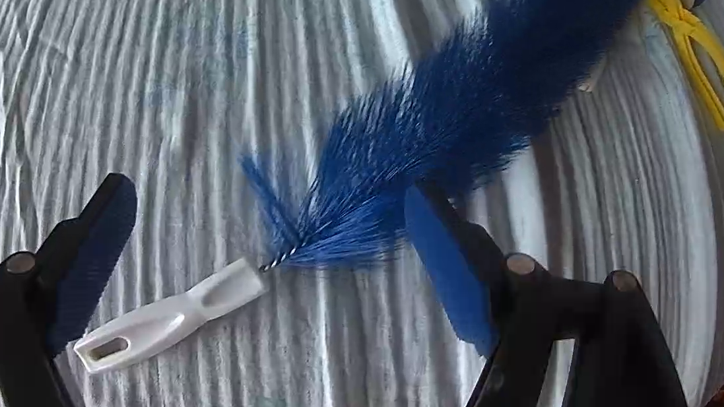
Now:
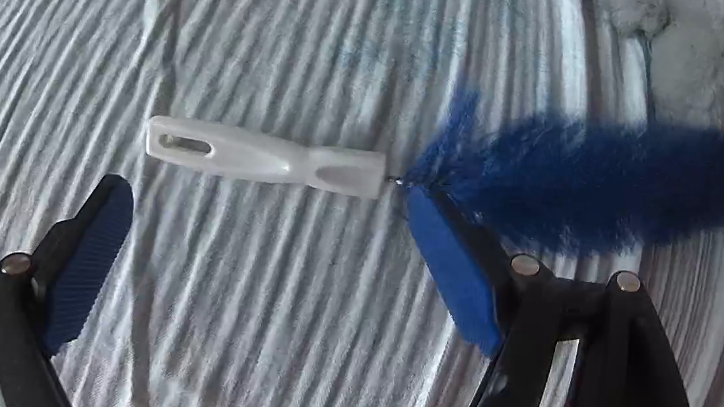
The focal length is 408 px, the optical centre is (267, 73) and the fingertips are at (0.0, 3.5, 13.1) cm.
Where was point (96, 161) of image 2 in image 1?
out of view
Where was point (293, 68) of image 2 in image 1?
[110, 123]
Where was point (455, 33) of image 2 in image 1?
[246, 36]
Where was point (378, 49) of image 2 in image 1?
[175, 80]
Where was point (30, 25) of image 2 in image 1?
out of view
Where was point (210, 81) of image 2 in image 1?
[53, 156]
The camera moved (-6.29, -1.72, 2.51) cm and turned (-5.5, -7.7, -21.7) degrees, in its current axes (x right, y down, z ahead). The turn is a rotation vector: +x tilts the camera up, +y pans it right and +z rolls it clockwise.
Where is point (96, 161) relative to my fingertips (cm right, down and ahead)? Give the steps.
Same point in image 1: out of view, so can't triangulate
Depth ≈ 15.4 cm
Right of the camera ≈ -7.0 cm
Down from the camera ≈ 3.6 cm
From the fingertips = (right, down, depth) − fingertips = (-7.0, 3.6, 15.4) − (0.0, 3.5, 13.1) = (-7.0, 0.1, 2.3) cm
Would closing now pinch that exact spot? no
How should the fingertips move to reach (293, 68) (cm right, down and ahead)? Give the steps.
Same point in image 1: (110, 123)
Lens distortion: too large to triangulate
Depth ≈ 17.3 cm
Right of the camera = (x − centre x) × depth ÷ focal length = (293 − 267) × 17.3 ÷ 408 = 1.1 cm
Down from the camera = (y − centre y) × depth ÷ focal length = (68 − 73) × 17.3 ÷ 408 = -0.2 cm
From the fingertips = (right, down, depth) − fingertips = (1.1, -0.2, 17.3) − (0.0, 3.5, 13.1) = (1.1, -3.7, 4.2) cm
Would closing now pinch that exact spot? no
